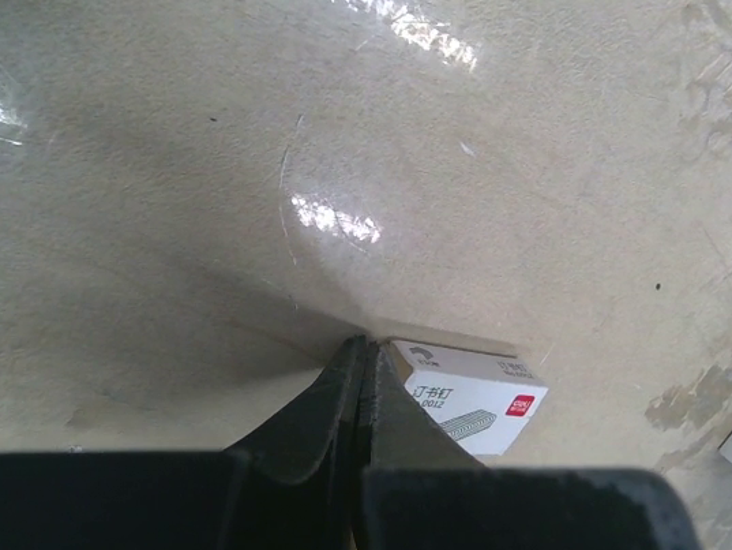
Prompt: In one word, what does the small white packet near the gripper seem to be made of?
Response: Cardboard

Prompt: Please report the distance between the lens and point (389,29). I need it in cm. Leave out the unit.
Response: 11.2

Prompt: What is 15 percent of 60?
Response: 15 percent of 60 is 9.

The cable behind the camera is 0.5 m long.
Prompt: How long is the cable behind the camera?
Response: The cable is 0.5 m long.

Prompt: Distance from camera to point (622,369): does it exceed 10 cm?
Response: Yes.

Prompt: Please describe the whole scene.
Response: A dark gripper reaches in from the bottom of the view, with its tips next to a small white box of staples that has a red logo. The box rests on a scuffed beige surface with shiny reflections and a few dark specks. Part of another white object is just visible at the right edge.

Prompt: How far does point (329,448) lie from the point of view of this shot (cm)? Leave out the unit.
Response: 7.7

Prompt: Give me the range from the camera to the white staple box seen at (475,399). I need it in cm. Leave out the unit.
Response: 15.7

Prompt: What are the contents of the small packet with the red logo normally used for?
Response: They are staples, which are used in a stapler to fasten sheets of paper together.

